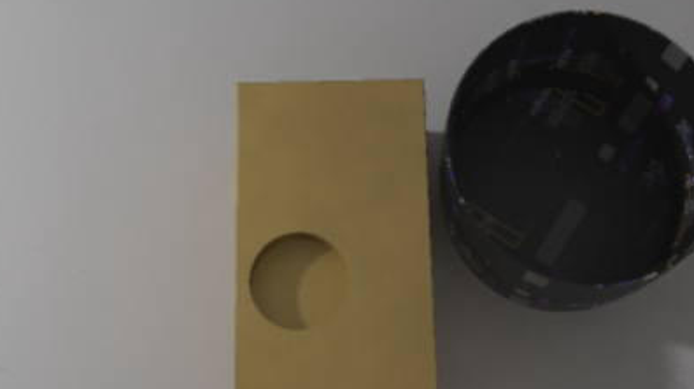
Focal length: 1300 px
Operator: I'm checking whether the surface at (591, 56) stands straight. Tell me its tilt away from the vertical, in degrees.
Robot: 2°
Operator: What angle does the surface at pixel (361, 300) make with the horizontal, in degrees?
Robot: 0°
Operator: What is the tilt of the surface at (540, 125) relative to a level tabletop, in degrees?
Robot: 0°
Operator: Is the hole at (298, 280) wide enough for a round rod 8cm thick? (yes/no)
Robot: No
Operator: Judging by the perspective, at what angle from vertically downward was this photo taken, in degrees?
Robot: 14°
